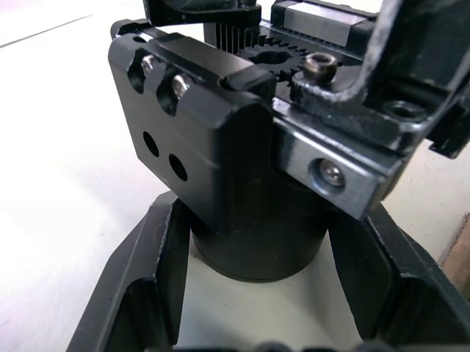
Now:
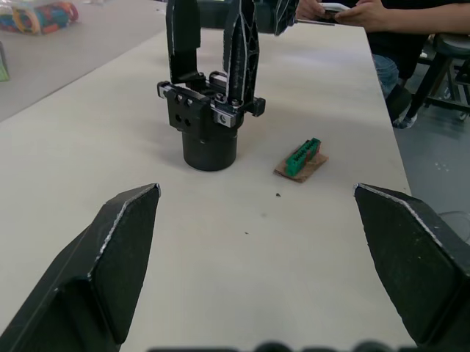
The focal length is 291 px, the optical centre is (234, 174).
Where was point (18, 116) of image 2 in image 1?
out of view
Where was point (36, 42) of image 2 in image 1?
out of view
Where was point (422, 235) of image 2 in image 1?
on the gripper
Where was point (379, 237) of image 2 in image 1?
on the gripper
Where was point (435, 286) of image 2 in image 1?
on the gripper
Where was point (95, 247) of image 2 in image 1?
on the gripper
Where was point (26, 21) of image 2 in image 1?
out of view
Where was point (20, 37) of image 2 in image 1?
out of view
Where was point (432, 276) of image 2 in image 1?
on the gripper
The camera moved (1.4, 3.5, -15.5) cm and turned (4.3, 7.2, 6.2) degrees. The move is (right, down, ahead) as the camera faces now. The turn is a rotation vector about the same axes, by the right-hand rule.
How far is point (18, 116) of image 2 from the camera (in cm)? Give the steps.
In image 1: out of view, so can't triangulate
Estimated depth ≈ 32.4 cm
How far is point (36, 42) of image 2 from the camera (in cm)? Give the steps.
In image 1: out of view, so can't triangulate
Estimated depth ≈ 51.3 cm
